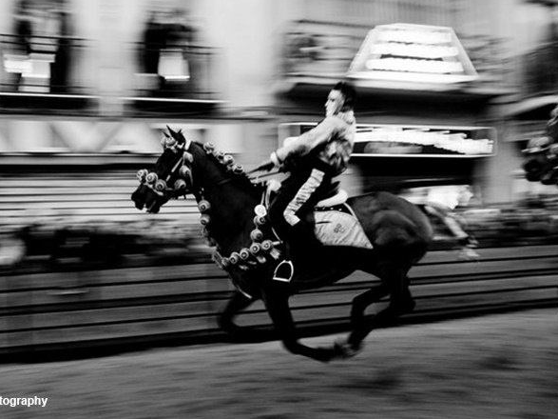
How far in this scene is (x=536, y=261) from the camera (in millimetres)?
9988

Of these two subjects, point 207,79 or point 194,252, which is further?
point 207,79

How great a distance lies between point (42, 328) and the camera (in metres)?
7.13

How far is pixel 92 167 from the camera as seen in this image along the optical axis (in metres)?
12.2

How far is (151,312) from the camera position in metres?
7.61

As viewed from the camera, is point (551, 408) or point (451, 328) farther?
point (451, 328)

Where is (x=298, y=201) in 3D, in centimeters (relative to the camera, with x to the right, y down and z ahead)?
(15, -7, 587)

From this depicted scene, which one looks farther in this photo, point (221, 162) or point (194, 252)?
point (194, 252)

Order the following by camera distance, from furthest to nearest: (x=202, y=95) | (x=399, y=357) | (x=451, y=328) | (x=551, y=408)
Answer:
1. (x=202, y=95)
2. (x=451, y=328)
3. (x=399, y=357)
4. (x=551, y=408)

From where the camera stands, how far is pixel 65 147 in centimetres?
1196

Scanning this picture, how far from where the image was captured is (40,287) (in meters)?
7.22

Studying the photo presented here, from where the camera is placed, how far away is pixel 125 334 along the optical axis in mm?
7469

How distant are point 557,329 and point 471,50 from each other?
8117mm

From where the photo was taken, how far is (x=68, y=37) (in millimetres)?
12065

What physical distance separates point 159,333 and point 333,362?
1.94m

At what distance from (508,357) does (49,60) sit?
8.87m

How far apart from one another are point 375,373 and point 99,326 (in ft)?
9.55

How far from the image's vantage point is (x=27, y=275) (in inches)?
283

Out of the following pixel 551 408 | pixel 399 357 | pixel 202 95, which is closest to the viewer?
pixel 551 408

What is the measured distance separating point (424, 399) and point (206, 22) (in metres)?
9.30

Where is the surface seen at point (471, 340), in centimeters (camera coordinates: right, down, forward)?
(203, 138, 776)

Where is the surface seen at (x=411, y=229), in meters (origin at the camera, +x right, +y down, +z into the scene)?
(1.14, 0.17, 6.33)

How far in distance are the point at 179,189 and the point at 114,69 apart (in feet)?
23.4
